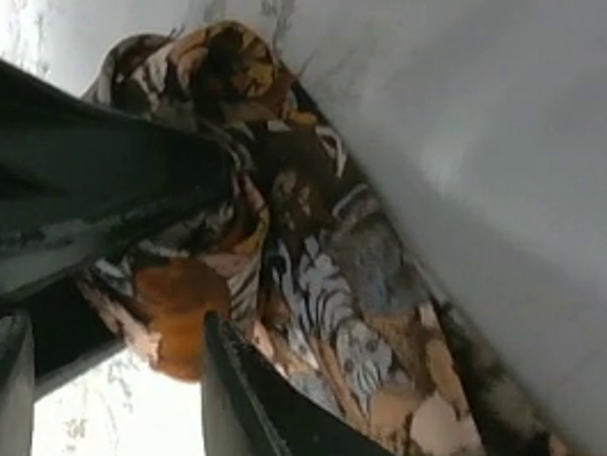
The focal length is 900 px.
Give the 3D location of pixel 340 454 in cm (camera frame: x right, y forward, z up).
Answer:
(0.3, 9.1, -2.2)

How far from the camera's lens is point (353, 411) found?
0.508ft

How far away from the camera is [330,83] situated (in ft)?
0.51

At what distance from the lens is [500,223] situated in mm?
140

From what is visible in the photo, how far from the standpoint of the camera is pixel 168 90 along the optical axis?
16.5 centimetres

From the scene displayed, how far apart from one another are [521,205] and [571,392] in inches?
1.15

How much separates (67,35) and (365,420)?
122mm

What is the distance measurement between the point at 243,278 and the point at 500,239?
4.5 cm

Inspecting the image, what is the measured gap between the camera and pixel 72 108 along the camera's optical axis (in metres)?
0.16

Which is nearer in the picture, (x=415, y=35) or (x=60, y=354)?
(x=415, y=35)

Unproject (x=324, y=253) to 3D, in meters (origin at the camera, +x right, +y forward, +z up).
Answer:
(0.003, 0.155, -0.004)

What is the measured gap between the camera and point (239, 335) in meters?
0.13

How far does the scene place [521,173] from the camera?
135 mm

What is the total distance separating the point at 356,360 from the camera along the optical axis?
152 mm

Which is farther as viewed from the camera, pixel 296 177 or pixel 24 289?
pixel 296 177

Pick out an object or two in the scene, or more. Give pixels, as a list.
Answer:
- tie (340, 266)
